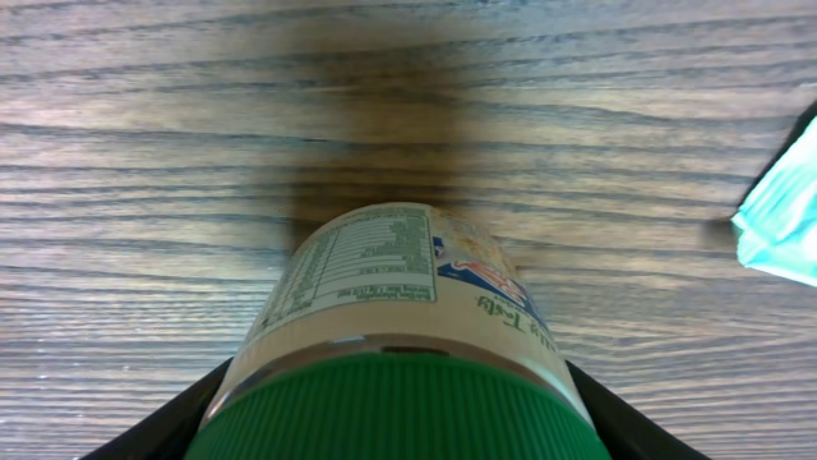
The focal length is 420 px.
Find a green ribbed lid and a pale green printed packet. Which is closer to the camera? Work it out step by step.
Green ribbed lid: pixel (373, 406), depth ~ 5.6 cm
Pale green printed packet: pixel (775, 217), depth ~ 10.1 cm
Compare the depths: 5.6 < 10.1
Answer: green ribbed lid
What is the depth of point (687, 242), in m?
0.113
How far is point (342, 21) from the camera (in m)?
0.092
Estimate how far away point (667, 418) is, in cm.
13.8
